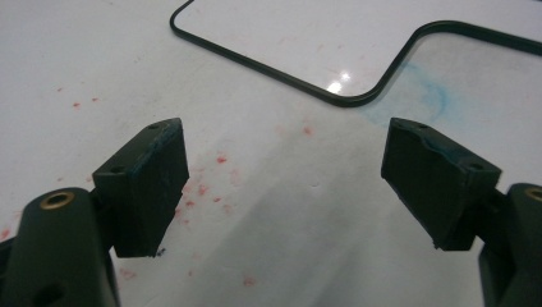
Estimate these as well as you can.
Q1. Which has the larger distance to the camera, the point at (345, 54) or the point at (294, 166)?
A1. the point at (345, 54)

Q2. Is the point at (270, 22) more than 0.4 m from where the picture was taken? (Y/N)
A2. N

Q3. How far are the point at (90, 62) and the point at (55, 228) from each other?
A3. 0.179 m

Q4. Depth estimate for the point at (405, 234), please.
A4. 0.110 m

